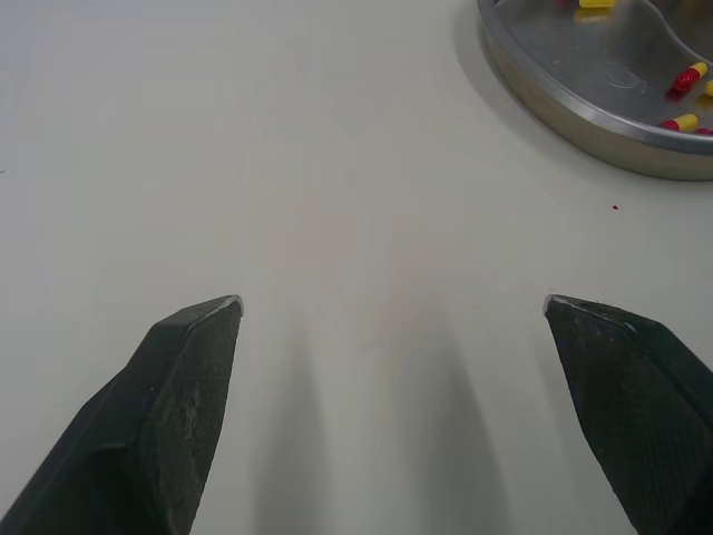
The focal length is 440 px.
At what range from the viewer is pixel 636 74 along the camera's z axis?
0.226m

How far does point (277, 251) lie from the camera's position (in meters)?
0.168

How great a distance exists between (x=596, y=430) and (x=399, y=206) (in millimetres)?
114

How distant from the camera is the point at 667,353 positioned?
6.7cm

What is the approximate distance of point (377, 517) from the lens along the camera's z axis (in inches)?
4.69

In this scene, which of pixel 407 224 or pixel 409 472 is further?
pixel 407 224

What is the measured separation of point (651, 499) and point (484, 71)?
210 millimetres

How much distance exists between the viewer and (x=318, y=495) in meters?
0.122

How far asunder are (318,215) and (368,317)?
0.049 meters

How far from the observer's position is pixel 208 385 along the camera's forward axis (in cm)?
7.9

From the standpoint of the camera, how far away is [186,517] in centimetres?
6.6

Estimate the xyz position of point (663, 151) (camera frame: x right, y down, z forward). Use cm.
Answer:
(11.7, -4.5, 16.7)

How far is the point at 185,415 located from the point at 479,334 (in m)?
0.105

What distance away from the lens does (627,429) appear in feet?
0.235

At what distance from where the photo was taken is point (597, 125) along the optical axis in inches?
6.72

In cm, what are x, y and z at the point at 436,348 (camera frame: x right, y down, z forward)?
(2.6, 2.7, 14.5)

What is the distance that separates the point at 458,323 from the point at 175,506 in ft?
0.351

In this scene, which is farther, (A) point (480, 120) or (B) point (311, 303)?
(A) point (480, 120)

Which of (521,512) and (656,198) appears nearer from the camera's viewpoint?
(521,512)

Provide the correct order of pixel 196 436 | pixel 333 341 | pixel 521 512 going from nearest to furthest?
1. pixel 196 436
2. pixel 521 512
3. pixel 333 341

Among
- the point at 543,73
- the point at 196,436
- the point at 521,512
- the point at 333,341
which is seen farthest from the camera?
the point at 543,73

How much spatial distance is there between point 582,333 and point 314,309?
90 mm

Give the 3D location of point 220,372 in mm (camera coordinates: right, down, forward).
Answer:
(-28, 21, 86)
